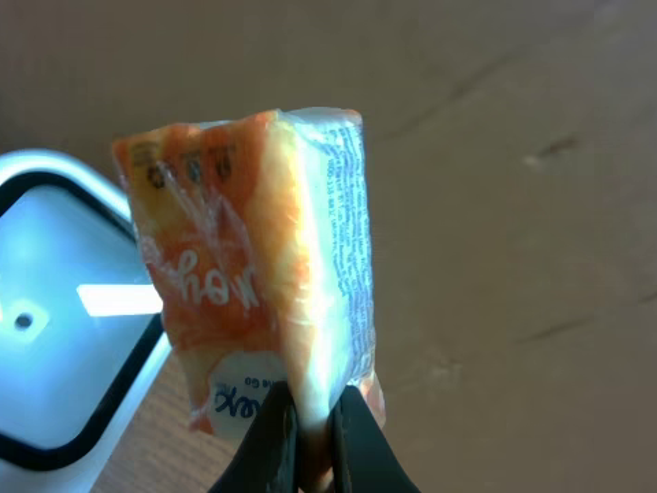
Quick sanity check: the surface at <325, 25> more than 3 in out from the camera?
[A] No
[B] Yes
B

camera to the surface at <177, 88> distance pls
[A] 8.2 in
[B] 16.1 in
A

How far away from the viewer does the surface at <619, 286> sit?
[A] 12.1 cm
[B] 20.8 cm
B

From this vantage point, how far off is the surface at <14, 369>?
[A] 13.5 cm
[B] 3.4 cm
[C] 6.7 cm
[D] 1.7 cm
A

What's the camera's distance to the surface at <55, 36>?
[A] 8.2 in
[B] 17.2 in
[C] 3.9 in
A

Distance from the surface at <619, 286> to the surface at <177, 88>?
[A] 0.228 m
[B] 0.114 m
A

